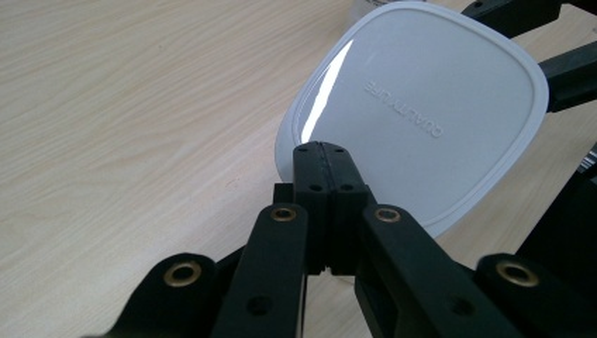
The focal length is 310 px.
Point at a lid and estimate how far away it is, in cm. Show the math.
Position in the image: (424, 93)
Endpoints: (317, 70), (510, 166)
Span in the image = sqrt((510 - 317)^2 + (166 - 70)^2) = 216 px
True span: about 8.1 cm
Depth = focal length * true span / span in the image = 310 * 8.1 / 216 = 11.6 cm
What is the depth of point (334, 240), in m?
0.085
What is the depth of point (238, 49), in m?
0.323
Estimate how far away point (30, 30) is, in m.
0.324
